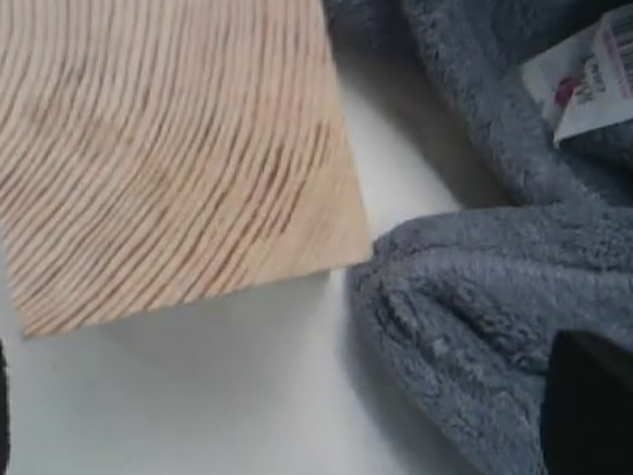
### How much do the fingers need to go left or right to get in line with the cube near [163, 125]?
Left by 2.5 cm

### In the tool frame, where vertically is the cube near [163, 125] compared with the gripper's line of pointing?
Up by 3.1 cm

### In gripper-forward terms, how far away is the cube near [163, 125] from the tips?
6.6 cm

